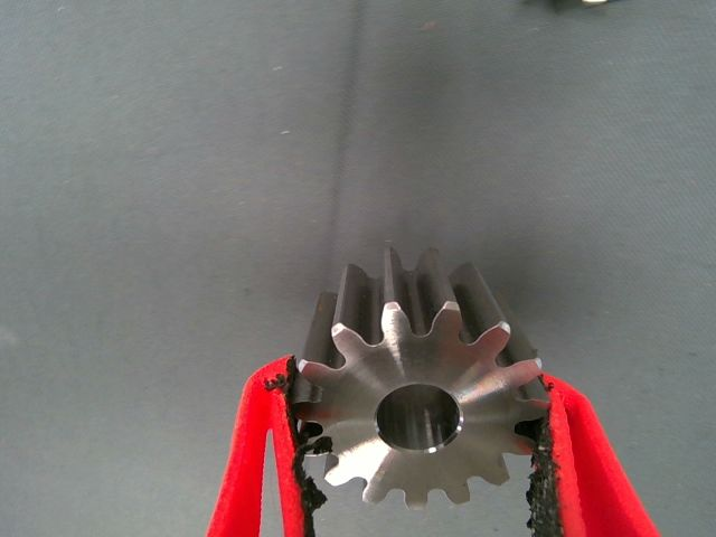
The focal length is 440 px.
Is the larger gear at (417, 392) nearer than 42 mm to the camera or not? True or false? False
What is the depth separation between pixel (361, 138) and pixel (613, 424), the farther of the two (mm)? 45 mm
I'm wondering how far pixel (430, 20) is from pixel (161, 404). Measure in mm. 180 mm
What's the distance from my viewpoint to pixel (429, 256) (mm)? 95 mm
